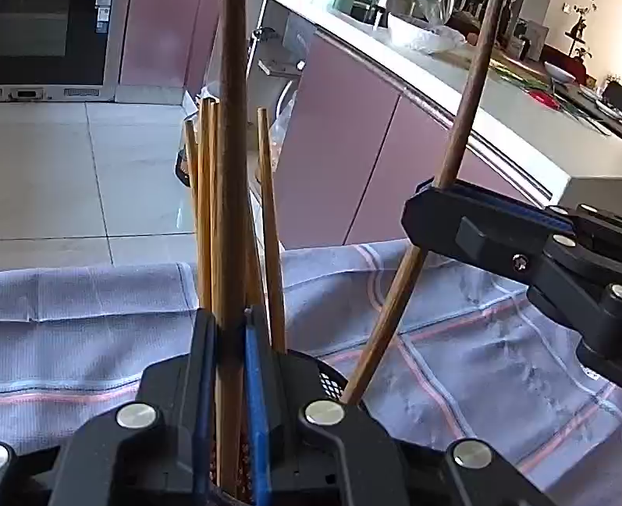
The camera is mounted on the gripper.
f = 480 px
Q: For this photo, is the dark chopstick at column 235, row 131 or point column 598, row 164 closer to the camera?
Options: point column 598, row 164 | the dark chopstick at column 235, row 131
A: the dark chopstick at column 235, row 131
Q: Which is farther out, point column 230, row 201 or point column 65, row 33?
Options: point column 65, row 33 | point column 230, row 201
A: point column 65, row 33
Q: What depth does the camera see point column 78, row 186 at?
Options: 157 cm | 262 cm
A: 157 cm
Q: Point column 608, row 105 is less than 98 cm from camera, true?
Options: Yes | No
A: No
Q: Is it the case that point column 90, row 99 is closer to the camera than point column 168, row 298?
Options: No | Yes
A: No
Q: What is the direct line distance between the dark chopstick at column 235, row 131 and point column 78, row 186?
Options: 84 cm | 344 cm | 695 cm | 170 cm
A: 170 cm
